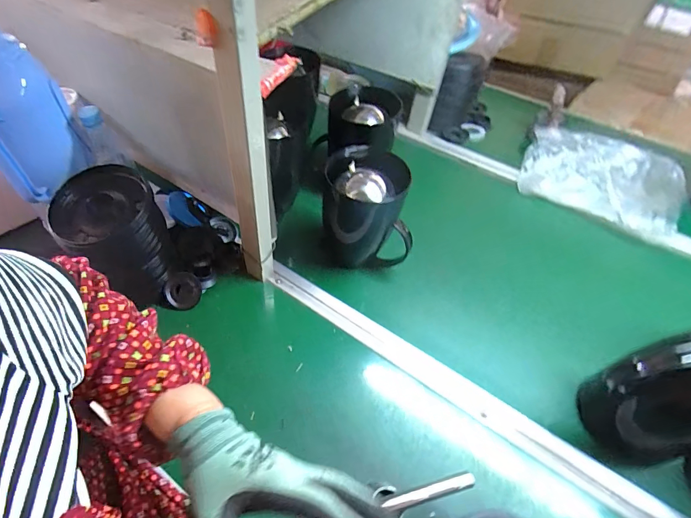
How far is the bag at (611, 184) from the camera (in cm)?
80.3
